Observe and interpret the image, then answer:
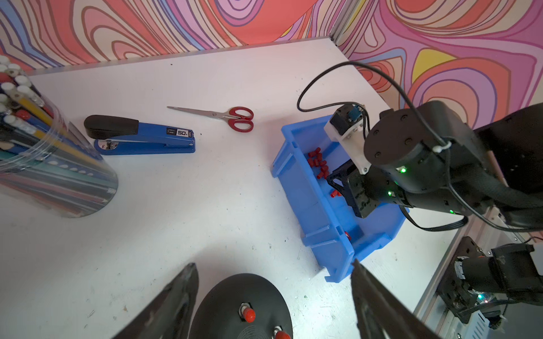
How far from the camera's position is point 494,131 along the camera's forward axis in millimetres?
155

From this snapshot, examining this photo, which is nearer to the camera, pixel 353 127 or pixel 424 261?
pixel 353 127

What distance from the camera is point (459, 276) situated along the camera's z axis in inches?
16.10

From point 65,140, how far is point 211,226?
0.675 feet

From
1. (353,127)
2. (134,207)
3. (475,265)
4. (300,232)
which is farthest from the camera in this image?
(475,265)

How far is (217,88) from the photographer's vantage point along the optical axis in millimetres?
460

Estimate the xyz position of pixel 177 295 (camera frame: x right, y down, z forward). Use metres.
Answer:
(-0.039, 0.050, 0.078)

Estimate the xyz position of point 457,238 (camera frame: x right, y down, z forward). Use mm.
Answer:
(465, 169, 477)

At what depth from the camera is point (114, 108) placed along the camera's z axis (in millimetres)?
361

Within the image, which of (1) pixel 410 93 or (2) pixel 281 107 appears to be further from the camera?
(1) pixel 410 93

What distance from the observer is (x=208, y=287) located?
11.10 inches

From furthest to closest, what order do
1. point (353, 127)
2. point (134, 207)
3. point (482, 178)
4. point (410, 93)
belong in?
1. point (410, 93)
2. point (134, 207)
3. point (353, 127)
4. point (482, 178)

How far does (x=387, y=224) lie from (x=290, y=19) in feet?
2.034

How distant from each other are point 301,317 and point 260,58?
588 millimetres

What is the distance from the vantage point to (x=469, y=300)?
38.4cm

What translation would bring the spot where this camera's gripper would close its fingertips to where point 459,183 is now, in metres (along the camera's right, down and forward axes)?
(0.177, -0.036, 0.084)

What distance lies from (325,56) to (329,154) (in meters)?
0.421

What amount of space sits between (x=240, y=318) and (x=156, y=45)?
1.773 feet

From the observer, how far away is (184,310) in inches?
3.33

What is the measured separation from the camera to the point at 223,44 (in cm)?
54.2

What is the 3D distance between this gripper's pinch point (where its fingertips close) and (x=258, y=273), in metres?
0.244

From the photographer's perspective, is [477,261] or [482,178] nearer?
[482,178]

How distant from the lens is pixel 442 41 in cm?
55.2

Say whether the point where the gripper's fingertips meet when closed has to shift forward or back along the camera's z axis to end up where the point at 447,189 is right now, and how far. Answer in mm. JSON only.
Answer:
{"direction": "forward", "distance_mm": 98}

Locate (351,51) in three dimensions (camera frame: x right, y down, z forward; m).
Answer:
(0.319, -0.432, 0.764)

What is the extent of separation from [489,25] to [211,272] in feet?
2.688

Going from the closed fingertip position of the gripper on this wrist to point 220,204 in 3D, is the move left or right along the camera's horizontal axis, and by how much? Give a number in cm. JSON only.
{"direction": "left", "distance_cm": 9.4}
